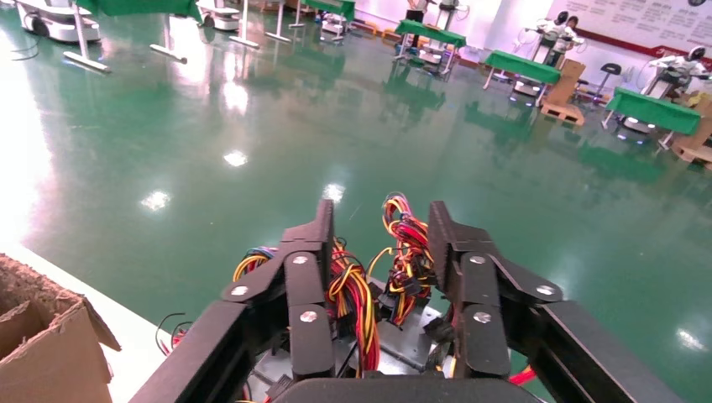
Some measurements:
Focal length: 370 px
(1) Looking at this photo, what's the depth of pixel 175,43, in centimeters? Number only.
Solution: 451.3
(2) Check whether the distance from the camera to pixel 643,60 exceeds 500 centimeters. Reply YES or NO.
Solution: YES
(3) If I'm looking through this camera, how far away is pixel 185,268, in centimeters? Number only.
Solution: 163.8
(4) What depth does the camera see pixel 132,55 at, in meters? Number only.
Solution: 3.781
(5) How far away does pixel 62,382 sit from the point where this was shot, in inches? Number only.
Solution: 15.8
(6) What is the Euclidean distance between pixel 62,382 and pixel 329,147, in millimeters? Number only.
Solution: 2778
